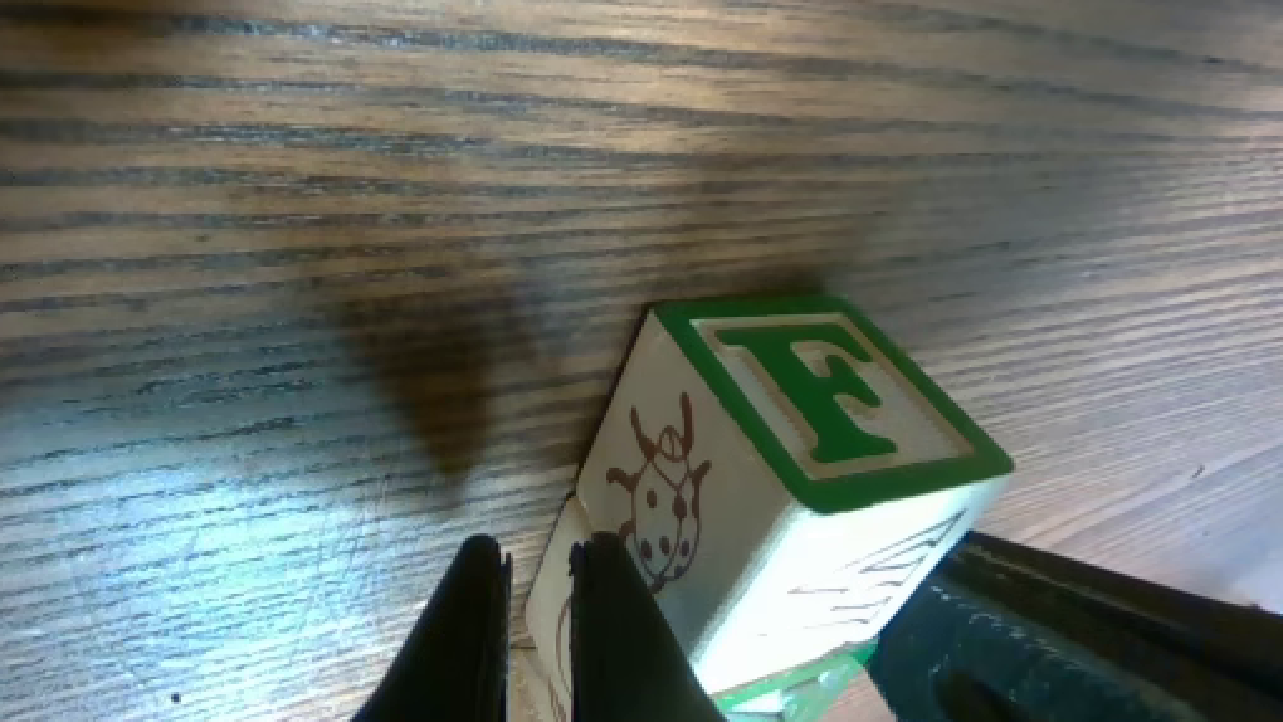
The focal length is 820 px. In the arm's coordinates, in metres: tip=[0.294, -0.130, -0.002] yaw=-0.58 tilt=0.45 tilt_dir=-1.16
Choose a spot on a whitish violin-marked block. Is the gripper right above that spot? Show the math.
Whitish violin-marked block: at (791, 476)
Where the gripper would land: (490, 507)
Offset right in the image ≈ 0.021 m
Offset up in the image ≈ 0.027 m
Image right, in the arm's axes = (cos(yaw), sin(yaw)) = (cos(-0.58), sin(-0.58)) = (0.836, -0.548)
Image up, in the arm's axes = (-sin(yaw), cos(yaw)) = (0.548, 0.836)
Move = offset right * image right + offset up * image up = 0.021 * (0.836, -0.548) + 0.027 * (0.548, 0.836) = (0.032, 0.011) m
Target = tip + move = (0.294, -0.130) + (0.032, 0.011) = (0.326, -0.119) m
Length of the move = sqrt(0.032^2 + 0.011^2) = 0.034 m
Lined up (within 0.02 m)? 0.034 >= 0.02, so no
